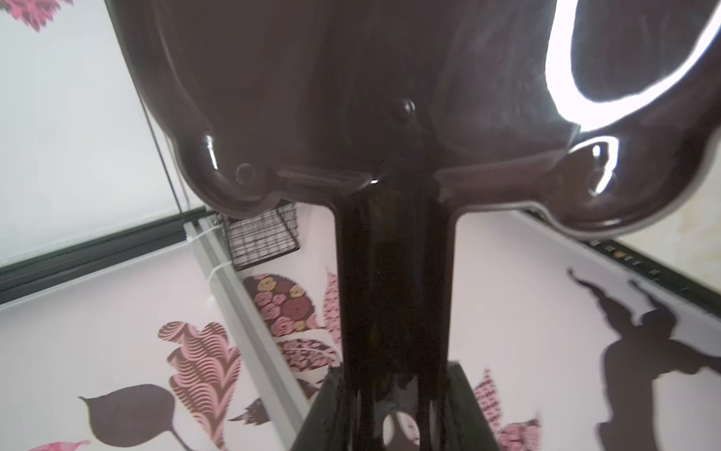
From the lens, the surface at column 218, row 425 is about 31.0 centimeters away.
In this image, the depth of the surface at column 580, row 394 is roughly 31.9 centimeters.
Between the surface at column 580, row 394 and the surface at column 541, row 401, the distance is 4.4 centimeters.
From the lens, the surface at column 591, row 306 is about 40.5 centimeters away.
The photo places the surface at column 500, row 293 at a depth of 42.7 centimeters.
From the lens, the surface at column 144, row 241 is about 47.2 centimeters away.
